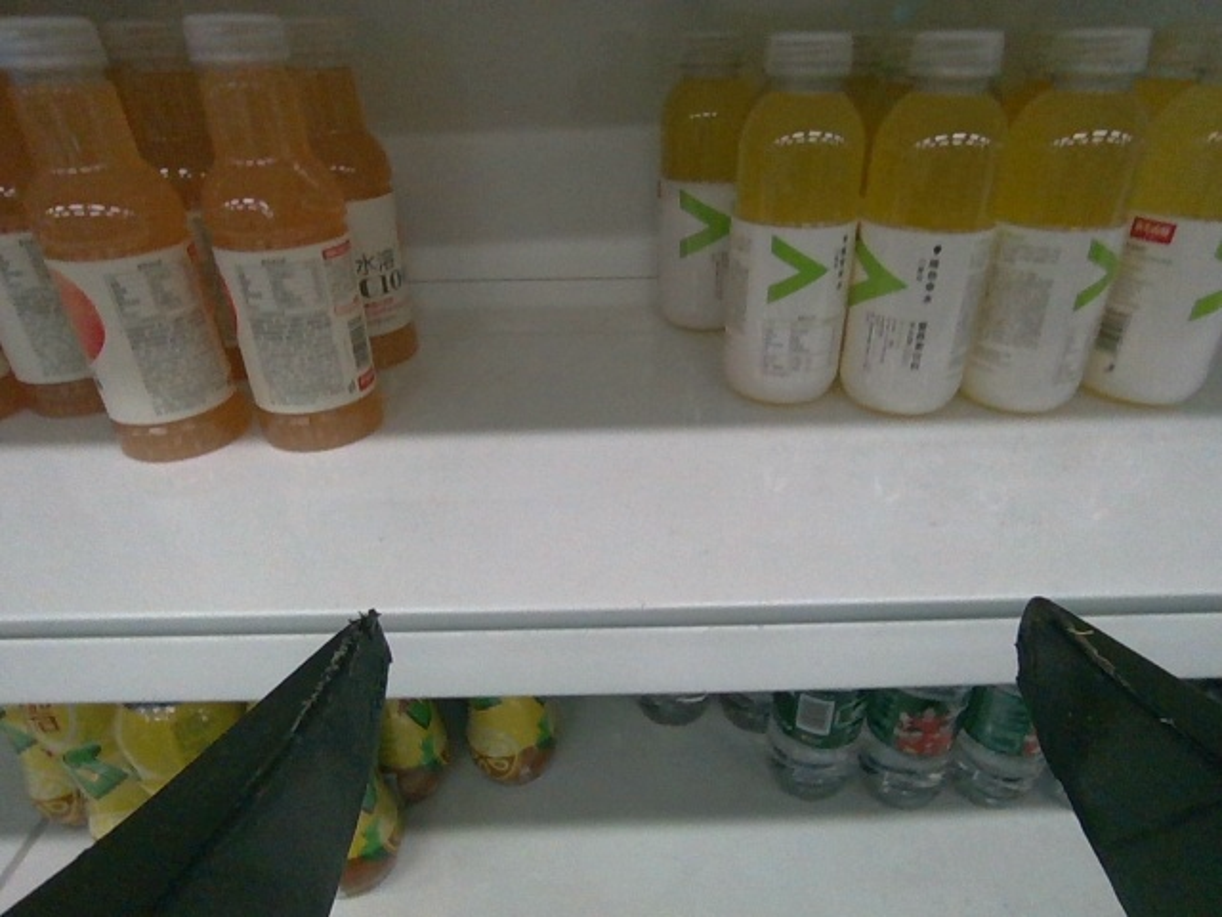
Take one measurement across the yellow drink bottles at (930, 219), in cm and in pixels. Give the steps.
Actual span ≈ 6.1 cm
Endpoints: (862, 210), (991, 228)
Span in pixels = √((991 - 862)² + (228 - 210)²) = 130 px
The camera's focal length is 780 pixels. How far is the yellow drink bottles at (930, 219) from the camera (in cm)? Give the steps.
Distance from the camera = focal length · actual span / span in pixels = 780 · 6.1 / 130 = 36.6 cm
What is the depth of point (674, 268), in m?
0.510
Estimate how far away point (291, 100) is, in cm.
33.7
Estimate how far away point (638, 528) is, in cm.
34.0
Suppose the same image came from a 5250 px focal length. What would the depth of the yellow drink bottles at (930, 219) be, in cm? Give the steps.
Distance from the camera = focal length · actual span / span in pixels = 5250 · 6.1 / 130 = 246.3 cm
